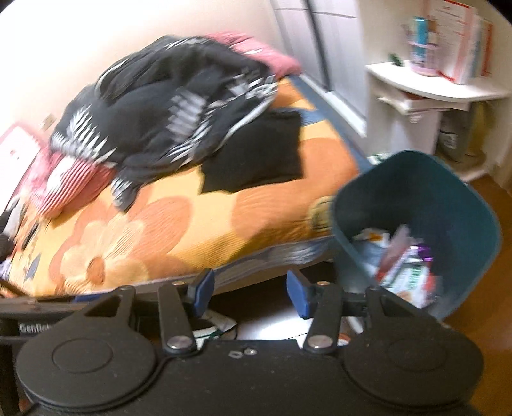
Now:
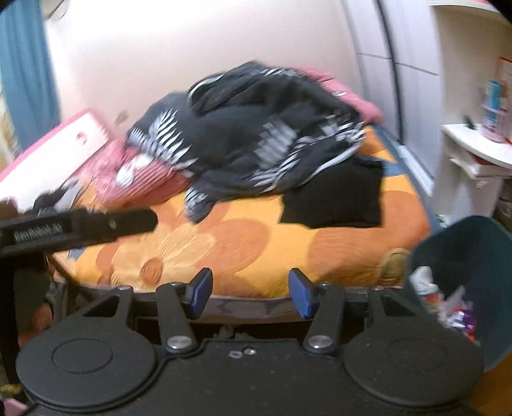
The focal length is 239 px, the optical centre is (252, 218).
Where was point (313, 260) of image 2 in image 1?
[238, 225]
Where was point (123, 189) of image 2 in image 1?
[56, 196]
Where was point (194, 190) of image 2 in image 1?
[118, 180]
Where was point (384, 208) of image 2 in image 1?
[304, 157]
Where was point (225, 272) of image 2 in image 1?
[158, 254]
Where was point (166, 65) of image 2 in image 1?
[82, 59]
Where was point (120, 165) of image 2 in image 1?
[49, 173]
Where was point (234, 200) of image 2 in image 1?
[156, 180]
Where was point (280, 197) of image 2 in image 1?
[198, 167]
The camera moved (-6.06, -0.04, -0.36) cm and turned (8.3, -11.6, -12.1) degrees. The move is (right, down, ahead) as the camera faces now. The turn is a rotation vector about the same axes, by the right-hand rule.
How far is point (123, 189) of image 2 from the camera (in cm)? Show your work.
Match in image 1: (56, 196)
Lens distortion: too large to triangulate
Depth ≈ 72.5 cm
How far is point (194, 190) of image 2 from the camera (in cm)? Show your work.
Match in image 1: (118, 180)
Lens distortion: too large to triangulate
Depth ≈ 68.0 cm
